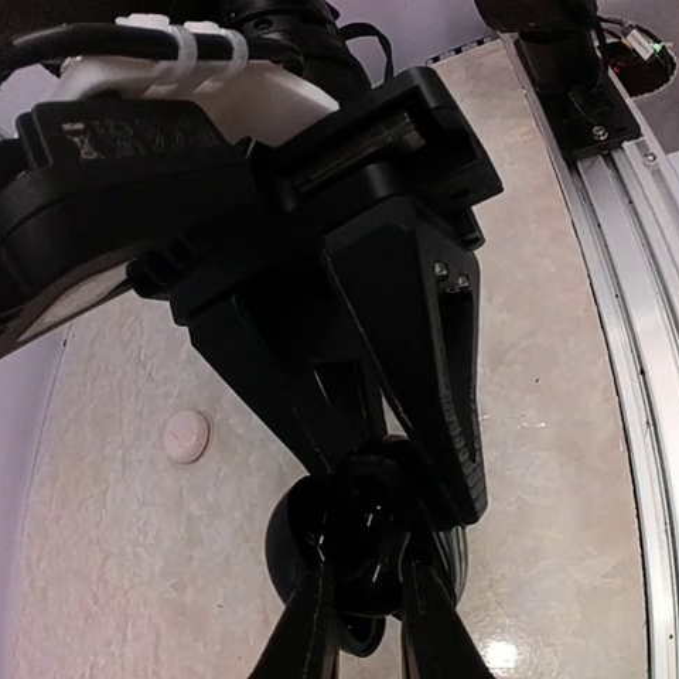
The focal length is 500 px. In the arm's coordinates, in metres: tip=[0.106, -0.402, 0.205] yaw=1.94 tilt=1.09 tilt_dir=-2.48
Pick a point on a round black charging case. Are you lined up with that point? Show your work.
Round black charging case: pixel (361, 531)
Where the gripper would land if lowered straight down: (375, 588)
Offset right in the image ≈ -0.003 m
Offset up in the image ≈ 0.013 m
Image right, in the arm's axes = (cos(yaw), sin(yaw)) = (cos(1.94), sin(1.94)) = (-0.361, 0.933)
Image up, in the arm's axes = (-sin(yaw), cos(yaw)) = (-0.933, -0.361)
Move = offset right · image right + offset up · image up = -0.003 · (-0.361, 0.933) + 0.013 · (-0.933, -0.361) = (-0.011, -0.007) m
Goal = tip + move = (0.106, -0.402) + (-0.011, -0.007) = (0.095, -0.409) m
Distance to move = √((-0.011)² + (-0.007)²) = 0.013 m
Lined up (within 0.02 m)? 0.013 < 0.02, so yes
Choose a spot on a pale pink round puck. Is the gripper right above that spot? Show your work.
Pale pink round puck: pixel (187, 436)
Where the gripper would land if lowered straight down: (375, 588)
Offset right in the image ≈ -0.275 m
Offset up in the image ≈ 0.143 m
Image right, in the arm's axes = (cos(yaw), sin(yaw)) = (cos(1.94), sin(1.94)) = (-0.361, 0.933)
Image up, in the arm's axes = (-sin(yaw), cos(yaw)) = (-0.933, -0.361)
Move = offset right · image right + offset up · image up = -0.275 · (-0.361, 0.933) + 0.143 · (-0.933, -0.361) = (-0.034, -0.308) m
Goal = tip + move = (0.106, -0.402) + (-0.034, -0.308) = (0.072, -0.710) m
Distance to move = √((-0.034)² + (-0.308)²) = 0.310 m
Lined up (within 0.02 m)? 0.310 ≥ 0.02, so no
